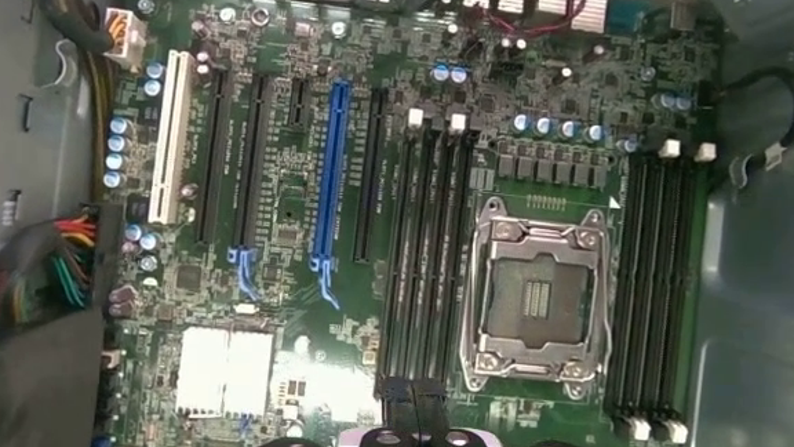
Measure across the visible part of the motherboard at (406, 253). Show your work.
Actual size ≈ 30.5 cm
Edge pixels: (122, 248), (698, 259)
Size in the image = √((698 − 122)² + (259 − 248)²) = 576 px
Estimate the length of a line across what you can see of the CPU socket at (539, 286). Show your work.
Actual size ≈ 8.4 cm
Edge pixels: (532, 379), (544, 221)
Size in the image = √((544 − 532)² + (379 − 221)²) = 158 px
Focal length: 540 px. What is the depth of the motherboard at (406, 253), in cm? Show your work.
Distance = focal length × actual size ÷ size in the image = 540 × 30.5 ÷ 576 = 28.6 cm
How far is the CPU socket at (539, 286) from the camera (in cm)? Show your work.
Distance = focal length × actual size ÷ size in the image = 540 × 8.4 ÷ 158 = 28.7 cm
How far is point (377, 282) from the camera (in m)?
0.285
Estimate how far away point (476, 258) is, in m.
0.287
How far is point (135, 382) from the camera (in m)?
0.276
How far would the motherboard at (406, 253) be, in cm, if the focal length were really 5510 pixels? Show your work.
Distance = focal length × actual size ÷ size in the image = 5510 × 30.5 ÷ 576 = 291.8 cm
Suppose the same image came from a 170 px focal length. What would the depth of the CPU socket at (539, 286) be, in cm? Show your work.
Distance = focal length × actual size ÷ size in the image = 170 × 8.4 ÷ 158 = 9.0 cm
